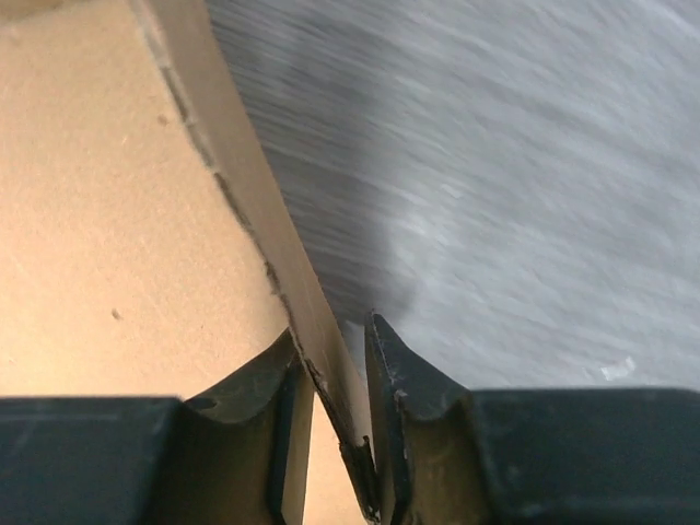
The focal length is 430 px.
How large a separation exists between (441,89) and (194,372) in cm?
12.7

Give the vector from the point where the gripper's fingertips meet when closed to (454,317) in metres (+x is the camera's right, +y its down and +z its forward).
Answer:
(0.042, 0.000, 0.004)

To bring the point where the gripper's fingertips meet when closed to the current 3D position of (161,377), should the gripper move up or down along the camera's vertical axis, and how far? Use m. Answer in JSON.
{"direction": "down", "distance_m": 0.023}

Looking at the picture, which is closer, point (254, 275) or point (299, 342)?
point (299, 342)

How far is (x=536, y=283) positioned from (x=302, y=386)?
3.75 inches

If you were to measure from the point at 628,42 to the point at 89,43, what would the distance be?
0.486 ft

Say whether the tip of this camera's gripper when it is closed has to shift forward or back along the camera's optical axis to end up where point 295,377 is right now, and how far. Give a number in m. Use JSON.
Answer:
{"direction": "back", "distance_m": 0.058}

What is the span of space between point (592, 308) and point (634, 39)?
0.087 meters

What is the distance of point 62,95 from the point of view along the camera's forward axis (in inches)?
4.66

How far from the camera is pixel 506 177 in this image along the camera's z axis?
0.439 ft

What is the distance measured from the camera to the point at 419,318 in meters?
0.153

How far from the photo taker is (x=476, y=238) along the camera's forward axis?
14.2cm

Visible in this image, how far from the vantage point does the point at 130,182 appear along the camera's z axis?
0.422 ft

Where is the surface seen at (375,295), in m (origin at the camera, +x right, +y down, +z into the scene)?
(0.011, 0.010, 0.149)

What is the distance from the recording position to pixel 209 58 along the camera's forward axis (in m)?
0.116

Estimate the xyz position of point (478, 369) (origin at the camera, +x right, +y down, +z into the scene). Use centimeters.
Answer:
(5.1, 3.9, 16.3)

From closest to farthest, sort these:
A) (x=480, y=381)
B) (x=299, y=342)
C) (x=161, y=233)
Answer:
(x=299, y=342)
(x=161, y=233)
(x=480, y=381)

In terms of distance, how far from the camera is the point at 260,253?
139 mm

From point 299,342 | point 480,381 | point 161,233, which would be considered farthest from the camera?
point 480,381

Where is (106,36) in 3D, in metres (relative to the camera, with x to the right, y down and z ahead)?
(-0.063, -0.061, 0.113)

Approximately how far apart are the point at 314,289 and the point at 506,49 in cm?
9.0

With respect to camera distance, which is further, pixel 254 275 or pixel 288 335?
pixel 254 275

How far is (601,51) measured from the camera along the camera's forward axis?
0.120 meters

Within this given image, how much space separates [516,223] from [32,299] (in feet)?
0.536

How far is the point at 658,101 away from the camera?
0.414 feet

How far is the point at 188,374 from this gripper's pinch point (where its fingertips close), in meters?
0.060

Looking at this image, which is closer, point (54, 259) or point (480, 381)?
point (54, 259)
